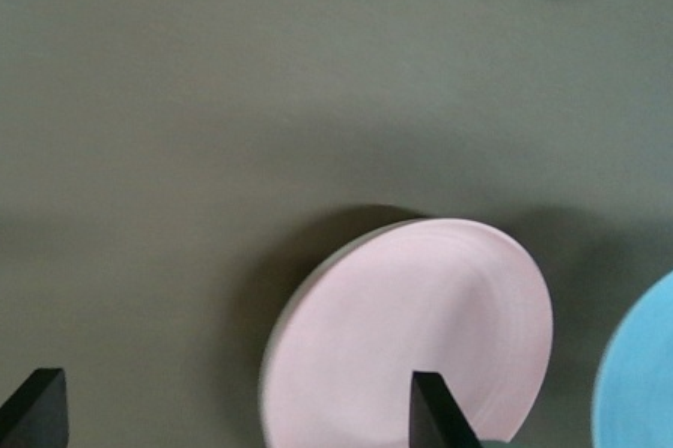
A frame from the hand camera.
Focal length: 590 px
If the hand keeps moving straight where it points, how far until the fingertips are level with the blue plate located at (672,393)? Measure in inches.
8.2 inches along the approach axis.
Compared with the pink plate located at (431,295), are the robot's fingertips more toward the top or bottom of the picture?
The robot's fingertips are closer to the bottom edge than the pink plate located at (431,295).
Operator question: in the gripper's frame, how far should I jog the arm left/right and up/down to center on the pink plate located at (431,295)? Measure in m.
Move 0.108 meters right and 0.024 meters down.
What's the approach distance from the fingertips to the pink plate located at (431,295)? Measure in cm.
19.7 centimeters along the approach axis.
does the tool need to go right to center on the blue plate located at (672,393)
Yep
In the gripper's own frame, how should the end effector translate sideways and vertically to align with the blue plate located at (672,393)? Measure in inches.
Move 10.7 inches right and 3.7 inches down.
